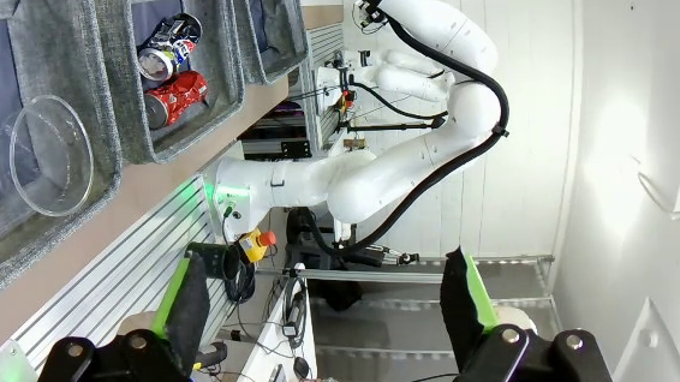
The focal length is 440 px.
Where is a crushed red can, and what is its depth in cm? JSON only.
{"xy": [168, 100], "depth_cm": 54.0}
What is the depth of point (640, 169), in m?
2.212
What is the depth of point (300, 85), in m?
2.119
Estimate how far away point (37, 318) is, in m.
0.515
